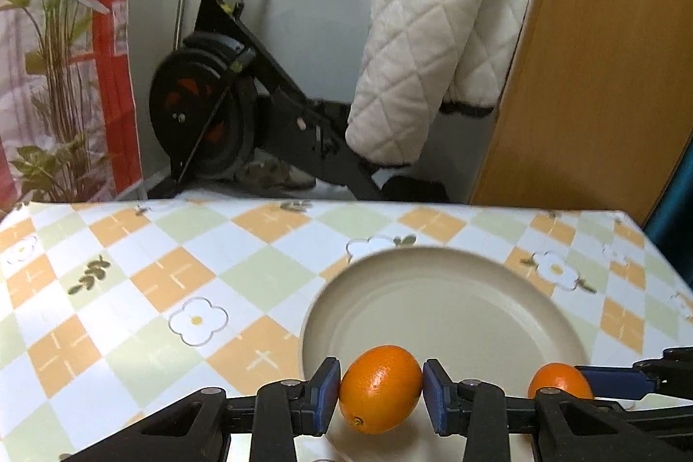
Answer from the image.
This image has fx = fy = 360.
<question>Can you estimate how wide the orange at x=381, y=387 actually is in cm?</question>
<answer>around 3.9 cm</answer>
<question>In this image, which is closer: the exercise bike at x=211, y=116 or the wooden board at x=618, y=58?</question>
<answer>the wooden board</answer>
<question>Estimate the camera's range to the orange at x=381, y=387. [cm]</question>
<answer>around 14.1 cm</answer>
